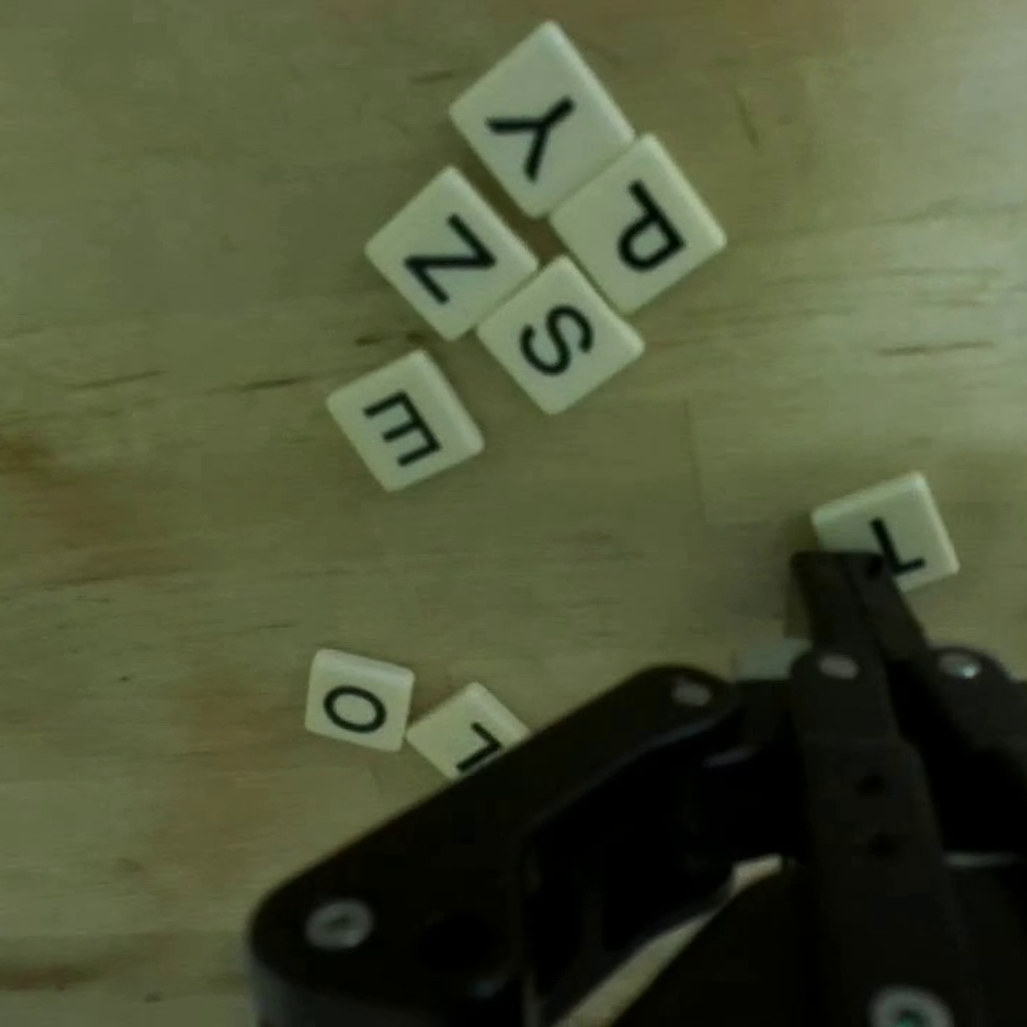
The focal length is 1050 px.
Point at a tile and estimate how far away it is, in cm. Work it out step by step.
Position in the image: (638, 226)
Edges: (584, 267), (690, 188)
Size in pixels = √((690 − 584)² + (267 − 188)²) = 132 px
Real size ≈ 1.9 cm
Depth = focal length × real size ÷ size in pixels = 1050 × 1.9 ÷ 132 = 15.1 cm
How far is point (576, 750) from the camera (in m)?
0.11
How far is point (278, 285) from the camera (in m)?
0.16
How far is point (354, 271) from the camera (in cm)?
15.8
